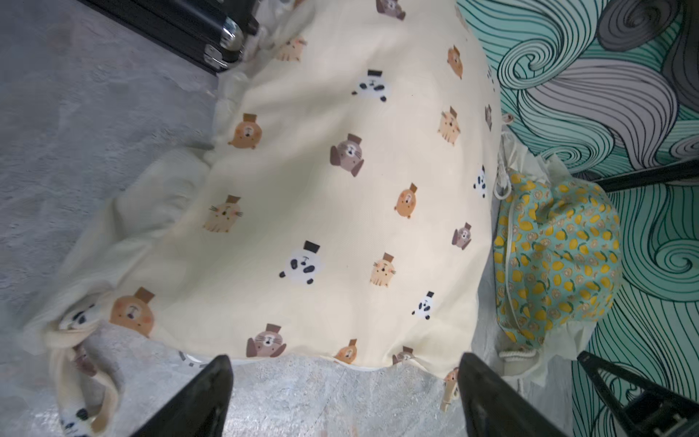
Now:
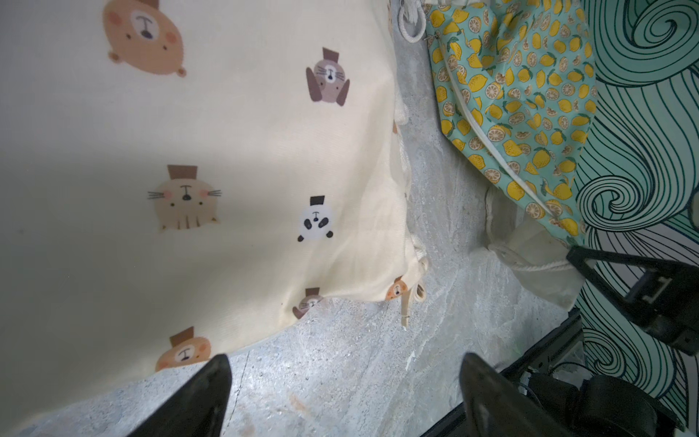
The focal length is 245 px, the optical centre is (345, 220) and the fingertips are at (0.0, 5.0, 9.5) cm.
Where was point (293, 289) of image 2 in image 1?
[396, 343]
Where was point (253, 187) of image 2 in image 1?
[408, 275]
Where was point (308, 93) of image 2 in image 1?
[451, 240]
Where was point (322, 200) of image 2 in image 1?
[432, 295]
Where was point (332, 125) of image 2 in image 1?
[454, 258]
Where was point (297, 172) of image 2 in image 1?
[429, 275]
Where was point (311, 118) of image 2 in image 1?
[447, 251]
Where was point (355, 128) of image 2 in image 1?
[464, 263]
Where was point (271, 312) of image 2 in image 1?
[382, 352]
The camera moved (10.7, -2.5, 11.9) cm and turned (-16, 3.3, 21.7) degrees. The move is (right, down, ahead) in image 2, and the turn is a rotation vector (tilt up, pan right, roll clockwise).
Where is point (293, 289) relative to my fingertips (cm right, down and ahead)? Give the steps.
Match in image 1: (396, 343)
Lens distortion: small
Corrected for the turn = (396, 343) rotated by (16, -3.3, -21.7) degrees = (404, 245)
Shift in x = 404 − 293 = 111 px
Pixels from centre = 404 − 345 = 59 px
Depth = (focal length × move right − pixels from centre × move ahead) ÷ shift = (245 × 10.7 − 59 × 11.9) ÷ 111 = (2621.5 − 702.1) ÷ 111 = 1919.4 ÷ 111 = 17.3 cm
Right of the camera ≈ -3.7 cm
Down from the camera ≈ 4.5 cm
From the fingertips = (right, down, depth) − fingertips = (-3.7, 4.5, 17.3) − (0.0, 5.0, 9.5) = (-3.7, -0.5, 7.8) cm
Between the fingers? no
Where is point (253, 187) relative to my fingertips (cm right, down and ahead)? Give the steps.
Match in image 1: (408, 275)
Lens distortion: small
Corrected for the turn = (408, 275) rotated by (16, -3.3, -21.7) degrees = (396, 183)
Shift in x = 396 − 253 = 143 px
Pixels from centre = 396 − 345 = 51 px
Depth = (focal length × move right − pixels from centre × move ahead) ÷ shift = (245 × 10.7 − 51 × 11.9) ÷ 143 = (2621.5 − 606.9) ÷ 143 = 2014.6 ÷ 143 = 14.1 cm
Right of the camera = (x − centre x) × depth ÷ focal length = (253 − 345) × 14.1 ÷ 245 = -5.3 cm
Down from the camera = (y − centre y) × depth ÷ focal length = (187 − 220) × 14.1 ÷ 245 = -1.9 cm
From the fingertips = (right, down, depth) − fingertips = (-5.3, -1.9, 14.1) − (0.0, 5.0, 9.5) = (-5.3, -6.9, 4.6) cm
Between the fingers? no
